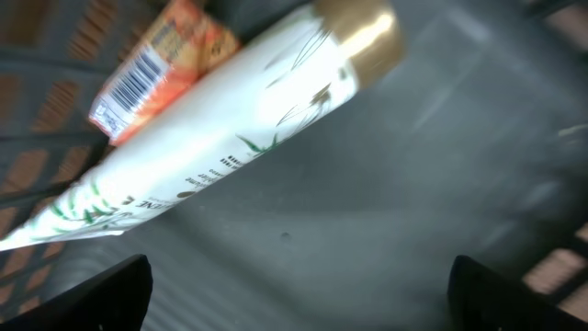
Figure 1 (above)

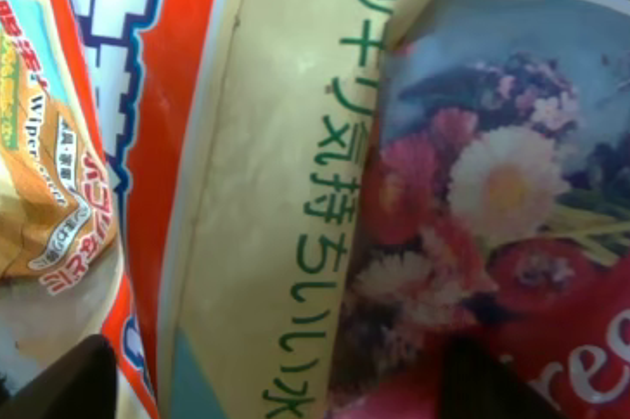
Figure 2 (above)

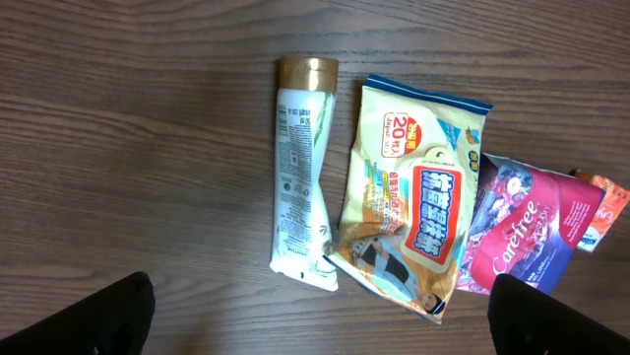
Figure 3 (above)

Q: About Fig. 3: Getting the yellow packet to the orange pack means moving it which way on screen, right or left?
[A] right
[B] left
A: A
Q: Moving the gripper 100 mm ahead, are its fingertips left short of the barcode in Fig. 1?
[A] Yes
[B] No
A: B
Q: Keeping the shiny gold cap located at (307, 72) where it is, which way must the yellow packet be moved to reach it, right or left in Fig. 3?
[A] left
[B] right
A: A
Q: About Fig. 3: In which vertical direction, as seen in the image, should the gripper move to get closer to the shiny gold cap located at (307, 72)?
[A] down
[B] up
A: B
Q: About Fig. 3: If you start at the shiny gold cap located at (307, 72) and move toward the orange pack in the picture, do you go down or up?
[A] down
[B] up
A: A
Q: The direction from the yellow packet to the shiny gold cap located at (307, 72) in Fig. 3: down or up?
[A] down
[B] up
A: B
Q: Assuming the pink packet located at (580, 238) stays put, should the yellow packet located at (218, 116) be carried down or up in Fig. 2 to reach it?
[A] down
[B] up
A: A
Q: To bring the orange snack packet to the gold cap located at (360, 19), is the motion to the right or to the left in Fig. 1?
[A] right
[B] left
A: A
